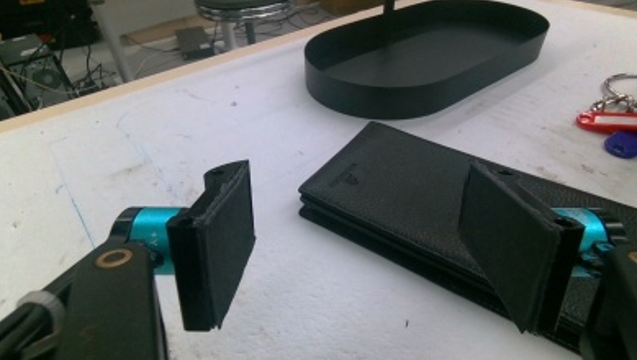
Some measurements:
(1) Need depth of the bare white mat @ x=84, y=149 from the camera. Round it. Spell it out.
Solution: Twenty-nine centimetres.
(2) quick check: the black wallet @ x=405, y=200 or the spot at pixel x=575, y=323 closer to cam?
Solution: The spot at pixel x=575, y=323.
(3) does the spot at pixel x=246, y=210 sit closer to the lens than the spot at pixel x=367, y=319 does
True or false?
Solution: True.
